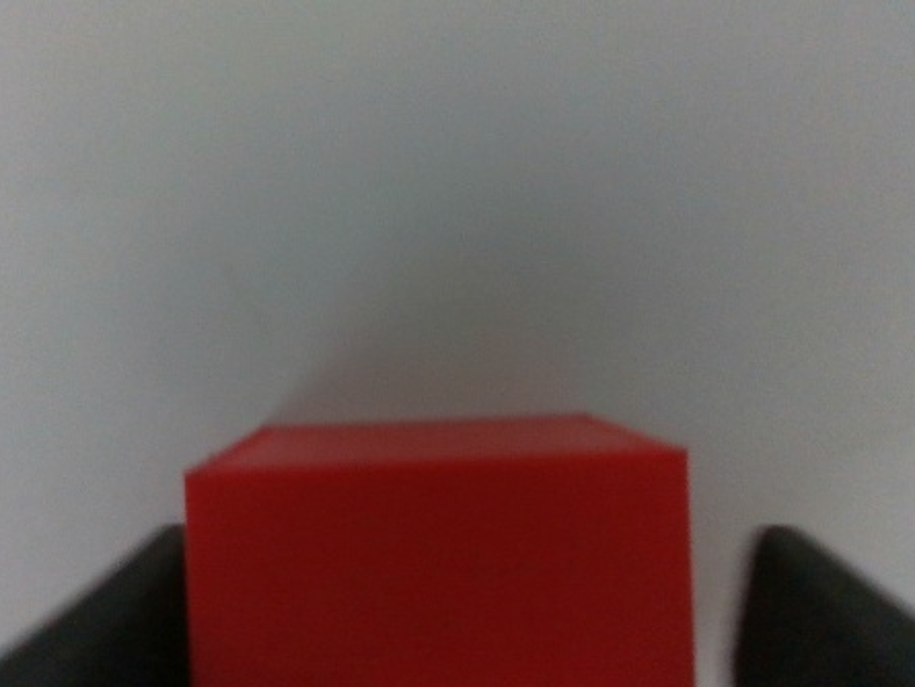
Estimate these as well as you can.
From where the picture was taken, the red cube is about 10 cm away.
